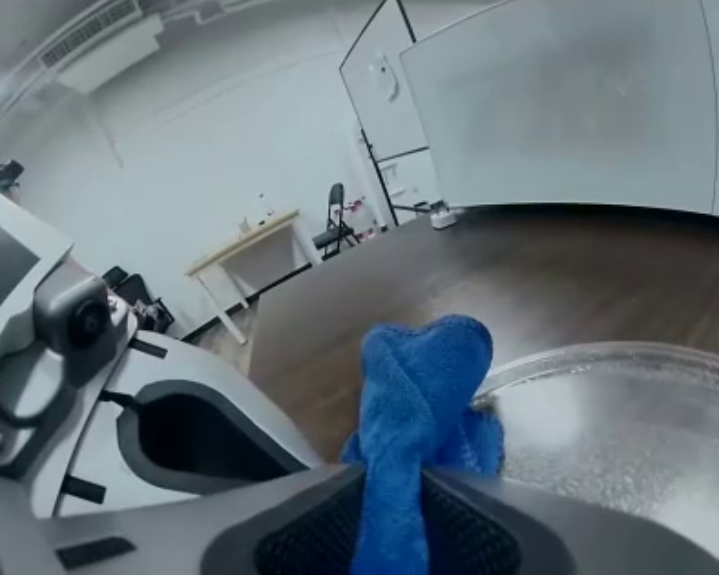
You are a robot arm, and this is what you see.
From the camera's point of view, which is nearer: pixel (559, 203) or the blue cloth at (416, 395)? Answer: the blue cloth at (416, 395)
I'd like to know how much farther pixel (245, 130) is than pixel (241, 369) from where the camera is. Answer in centimetres. Answer: roughly 70.5 centimeters
From this vantage point, how far off is pixel (568, 376)? Answer in centimetres. Answer: roughly 11.2 centimeters
depth from camera for pixel (146, 285)
Answer in centimetres. Answer: roughly 277.5 centimeters
